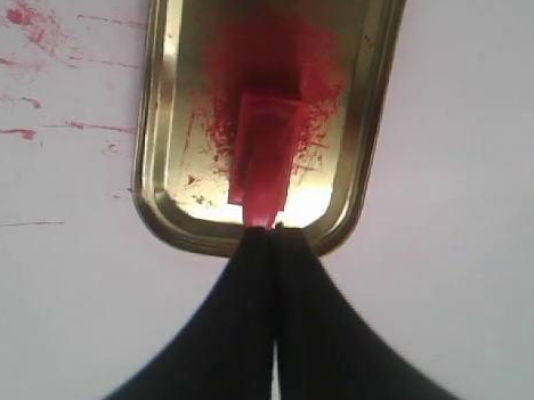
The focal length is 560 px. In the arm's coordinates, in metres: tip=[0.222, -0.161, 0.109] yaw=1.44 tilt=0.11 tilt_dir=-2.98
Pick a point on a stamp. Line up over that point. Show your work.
Stamp: pixel (266, 155)
Going straight down, the gripper lands at: (275, 158)
Gap right in the picture: about -0.004 m
Gap up in the picture: about 0.000 m
Picture right, in the arm's axes = (cos(yaw), sin(yaw)) = (cos(1.44), sin(1.44)) = (0.130, 0.991)
Picture up, in the arm's axes = (-sin(yaw), cos(yaw)) = (-0.991, 0.130)
Move = gap right * picture right + gap up * picture up = -0.004 * (0.130, 0.991) + 0.000 * (-0.991, 0.130) = (-0.001, -0.004) m
Goal = tip + move = (0.222, -0.161) + (-0.001, -0.004) = (0.221, -0.165) m
Distance to move = sqrt((-0.001)^2 + (-0.004)^2) = 0.004 m
Lined up before moving (within 0.02 m)? 0.004 < 0.02, so yes
